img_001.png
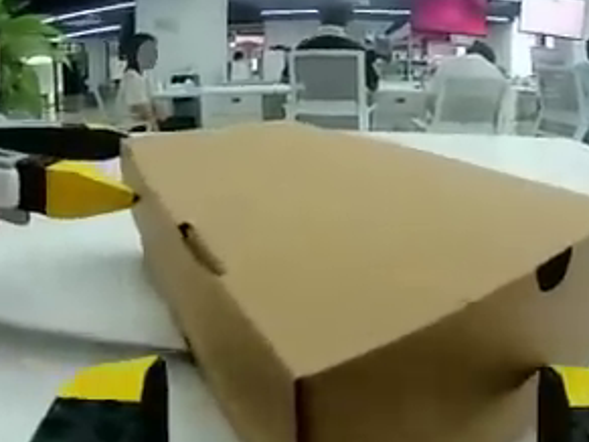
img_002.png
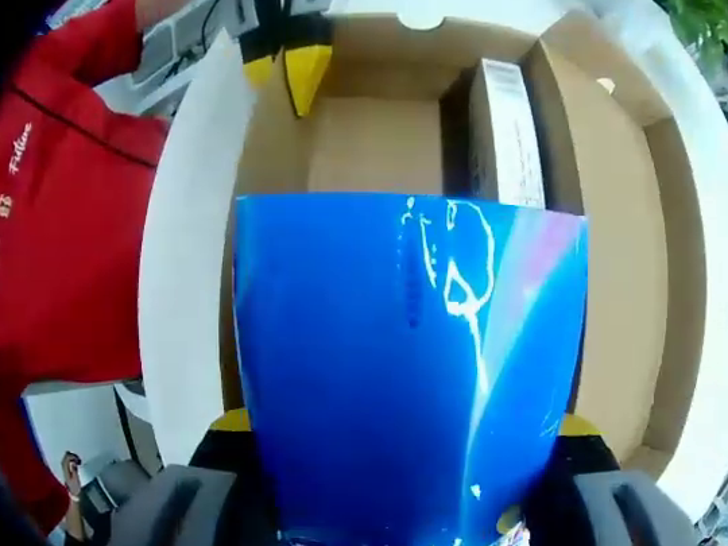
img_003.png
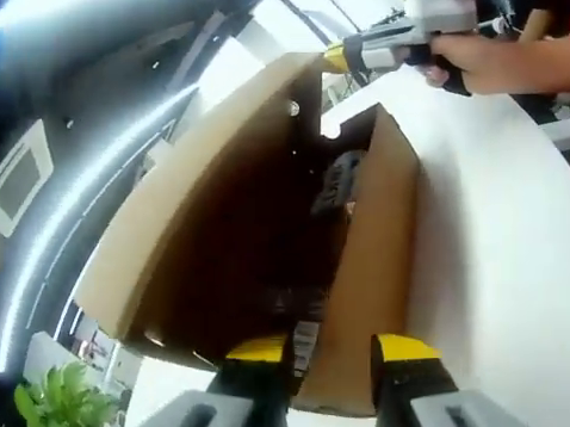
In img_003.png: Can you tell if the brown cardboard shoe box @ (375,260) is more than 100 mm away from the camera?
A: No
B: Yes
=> B
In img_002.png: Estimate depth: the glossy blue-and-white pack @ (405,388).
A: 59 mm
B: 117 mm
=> A
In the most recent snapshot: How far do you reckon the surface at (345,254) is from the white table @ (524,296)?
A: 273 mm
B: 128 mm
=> B
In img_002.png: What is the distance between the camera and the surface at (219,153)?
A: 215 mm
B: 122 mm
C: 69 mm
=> A
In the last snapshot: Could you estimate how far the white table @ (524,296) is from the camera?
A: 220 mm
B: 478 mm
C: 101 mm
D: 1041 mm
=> C
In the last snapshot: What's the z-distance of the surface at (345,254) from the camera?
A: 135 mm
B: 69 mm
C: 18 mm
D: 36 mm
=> A
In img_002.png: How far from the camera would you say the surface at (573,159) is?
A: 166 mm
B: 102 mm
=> B
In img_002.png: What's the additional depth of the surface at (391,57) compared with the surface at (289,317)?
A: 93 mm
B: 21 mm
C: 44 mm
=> A
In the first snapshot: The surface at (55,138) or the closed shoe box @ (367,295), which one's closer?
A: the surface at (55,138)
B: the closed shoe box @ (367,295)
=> B
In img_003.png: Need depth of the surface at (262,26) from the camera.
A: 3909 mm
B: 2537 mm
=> A
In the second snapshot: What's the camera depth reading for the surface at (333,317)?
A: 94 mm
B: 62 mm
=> B
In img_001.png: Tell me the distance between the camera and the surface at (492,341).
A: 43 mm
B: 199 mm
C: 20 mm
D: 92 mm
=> D
